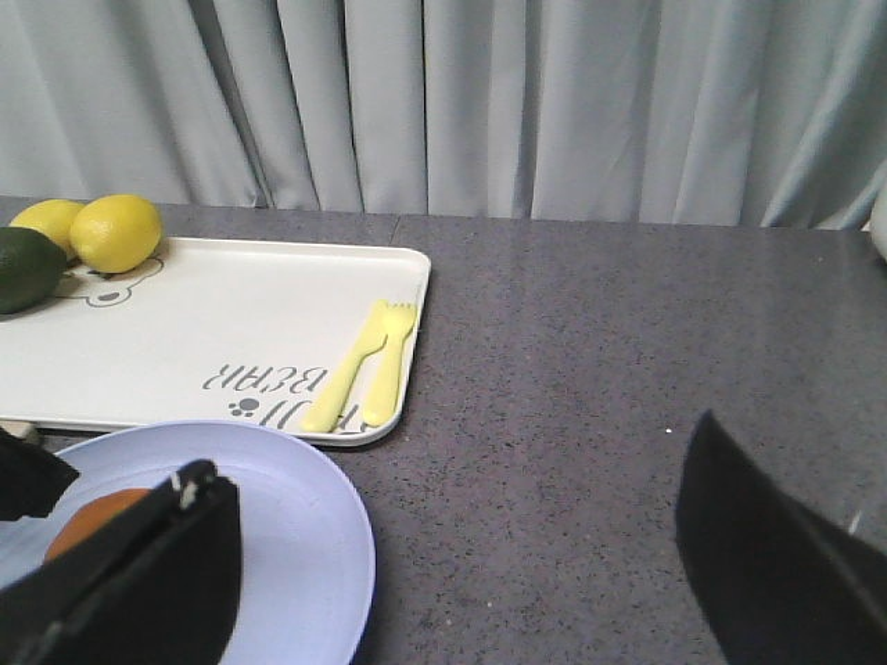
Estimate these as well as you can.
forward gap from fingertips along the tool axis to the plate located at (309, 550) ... 7.7 inches
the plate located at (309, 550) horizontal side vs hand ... Left
